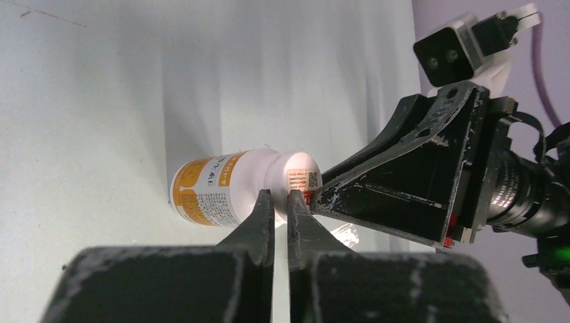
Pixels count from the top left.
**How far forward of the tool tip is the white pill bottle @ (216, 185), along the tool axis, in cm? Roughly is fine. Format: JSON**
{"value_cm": 2}

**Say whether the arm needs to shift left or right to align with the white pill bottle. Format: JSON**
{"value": "left"}

